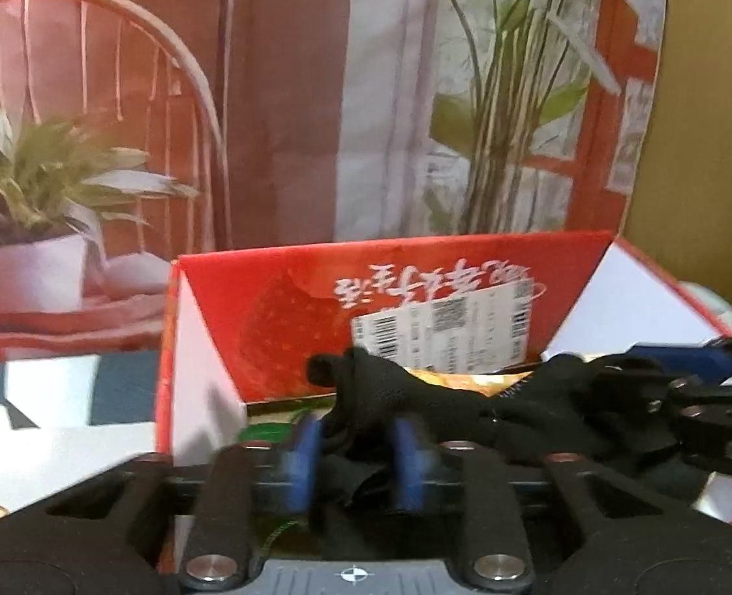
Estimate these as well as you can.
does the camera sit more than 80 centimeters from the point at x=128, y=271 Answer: No.
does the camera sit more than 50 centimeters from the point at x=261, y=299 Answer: No.
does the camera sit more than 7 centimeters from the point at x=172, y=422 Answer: Yes.
